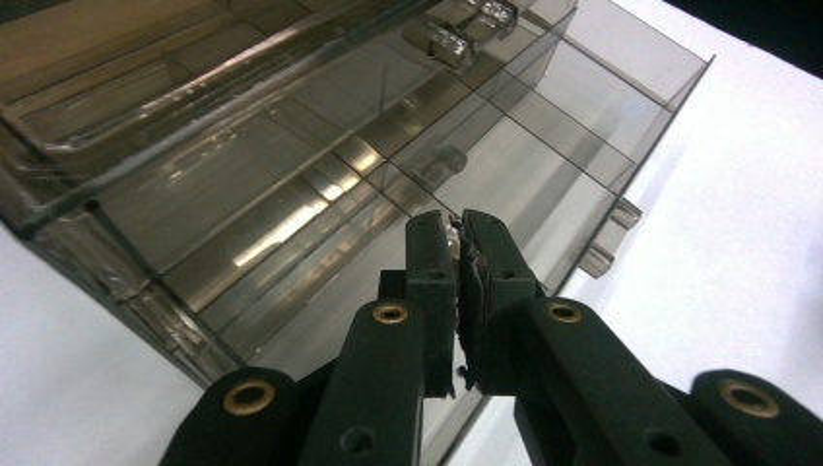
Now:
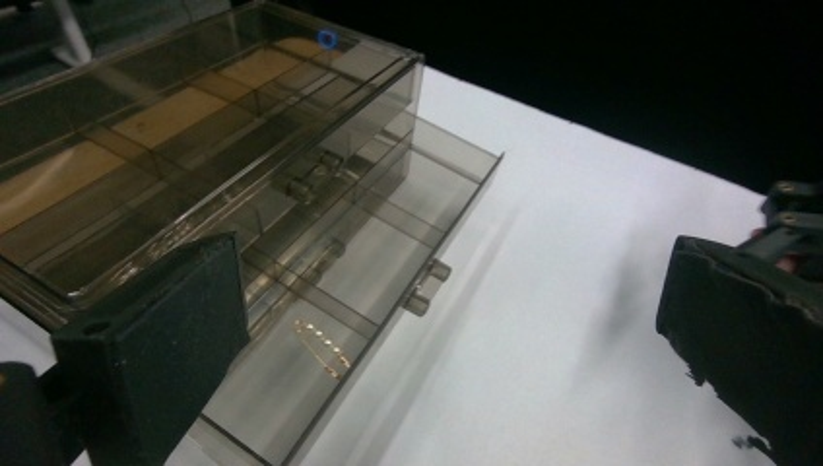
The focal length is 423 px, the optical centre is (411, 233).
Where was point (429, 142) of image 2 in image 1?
[597, 31]
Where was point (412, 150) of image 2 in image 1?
[565, 42]
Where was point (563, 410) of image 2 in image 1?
hidden
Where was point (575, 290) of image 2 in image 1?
[763, 268]
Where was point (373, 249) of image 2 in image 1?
[494, 170]
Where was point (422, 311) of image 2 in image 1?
[600, 271]
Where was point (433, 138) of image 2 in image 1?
[607, 25]
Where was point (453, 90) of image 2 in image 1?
out of view
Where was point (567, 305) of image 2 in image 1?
[753, 288]
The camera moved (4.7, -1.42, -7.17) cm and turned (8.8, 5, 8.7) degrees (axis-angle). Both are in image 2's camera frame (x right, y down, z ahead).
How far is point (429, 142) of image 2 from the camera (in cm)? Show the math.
Same point in image 1: (597, 31)
Lens distortion: small
Corrected for the turn = (597, 31) rotated by (-8.8, -5, -8.7) degrees = (520, 90)
Shift in x = 520 - 429 = 91 px
Pixels from centre = 520 - 411 = 109 px
Depth = (focal length · move right - pixels from centre · move ahead) / shift = (423 · 4.7 - 109 · (-7.17)) / 91 = (1988.1 - (-781.53)) / 91 = 2769.63 / 91 = 30.4 cm
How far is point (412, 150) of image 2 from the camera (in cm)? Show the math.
Same point in image 1: (565, 42)
Lens distortion: small
Corrected for the turn = (565, 42) rotated by (-8.8, -5, -8.7) degrees = (494, 103)
Shift in x = 494 - 412 = 82 px
Pixels from centre = 494 - 411 = 83 px
Depth = (focal length · move right - pixels from centre · move ahead) / shift = (423 · 4.7 - 83 · (-7.17)) / 82 = (1988.1 - (-595.11)) / 82 = 2583.21 / 82 = 31.5 cm
